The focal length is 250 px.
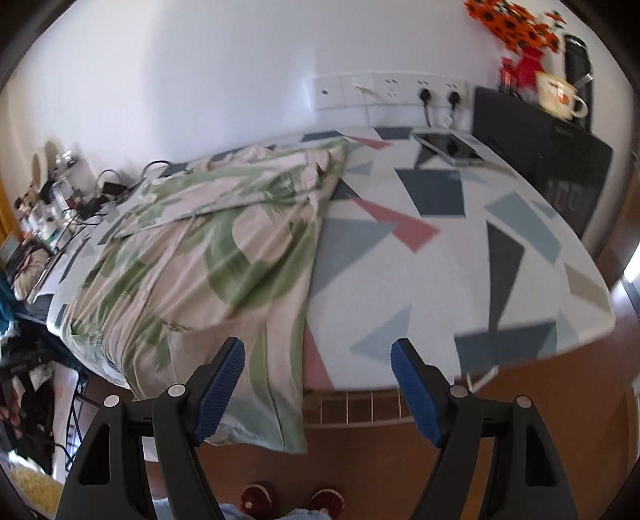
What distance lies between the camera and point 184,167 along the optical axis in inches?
23.59

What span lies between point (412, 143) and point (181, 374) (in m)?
0.55

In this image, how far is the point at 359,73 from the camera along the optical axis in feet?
1.43

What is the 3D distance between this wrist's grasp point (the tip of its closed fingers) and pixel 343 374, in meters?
0.06

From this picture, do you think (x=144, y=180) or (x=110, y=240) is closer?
(x=110, y=240)

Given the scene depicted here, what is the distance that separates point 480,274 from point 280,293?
7.55 inches

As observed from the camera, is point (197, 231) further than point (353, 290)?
Yes

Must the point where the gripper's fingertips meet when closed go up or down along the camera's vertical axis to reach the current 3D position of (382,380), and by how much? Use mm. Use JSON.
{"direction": "down", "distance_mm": 37}

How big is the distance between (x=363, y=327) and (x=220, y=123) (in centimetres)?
65.8

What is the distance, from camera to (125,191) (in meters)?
0.62

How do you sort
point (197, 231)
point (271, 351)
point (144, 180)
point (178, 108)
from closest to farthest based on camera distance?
1. point (271, 351)
2. point (197, 231)
3. point (178, 108)
4. point (144, 180)

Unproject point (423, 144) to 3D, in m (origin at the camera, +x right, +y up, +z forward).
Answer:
(0.217, 0.270, 0.420)

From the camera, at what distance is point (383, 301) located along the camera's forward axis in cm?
20.3

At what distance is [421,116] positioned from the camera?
49.7cm

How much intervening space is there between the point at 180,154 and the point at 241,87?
28.7 cm

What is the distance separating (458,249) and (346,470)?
0.74 meters

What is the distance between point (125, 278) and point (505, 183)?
603mm

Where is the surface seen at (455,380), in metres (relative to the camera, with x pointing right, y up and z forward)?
(0.101, -0.075, 0.148)

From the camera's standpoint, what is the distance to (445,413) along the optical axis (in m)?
0.06

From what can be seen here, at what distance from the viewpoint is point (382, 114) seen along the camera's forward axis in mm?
510

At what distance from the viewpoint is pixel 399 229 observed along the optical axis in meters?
0.26

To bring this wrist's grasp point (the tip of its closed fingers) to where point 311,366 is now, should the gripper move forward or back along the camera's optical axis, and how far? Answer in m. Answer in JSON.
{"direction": "forward", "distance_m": 0.049}

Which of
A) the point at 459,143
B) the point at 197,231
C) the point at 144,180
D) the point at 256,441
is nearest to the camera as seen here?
the point at 256,441

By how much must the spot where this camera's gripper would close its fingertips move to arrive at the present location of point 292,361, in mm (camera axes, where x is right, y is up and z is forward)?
(-20, -28, 50)

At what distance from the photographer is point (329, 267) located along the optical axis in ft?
0.78

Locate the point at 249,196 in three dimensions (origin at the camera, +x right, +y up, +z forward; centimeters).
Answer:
(-9.4, 11.1, 32.1)

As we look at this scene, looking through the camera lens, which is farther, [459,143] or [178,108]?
[178,108]
